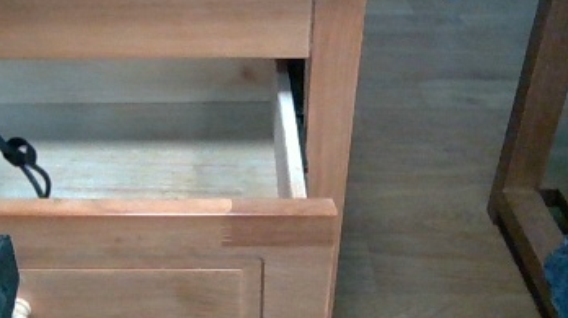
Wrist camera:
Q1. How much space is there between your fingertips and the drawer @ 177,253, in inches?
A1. 10.4 in

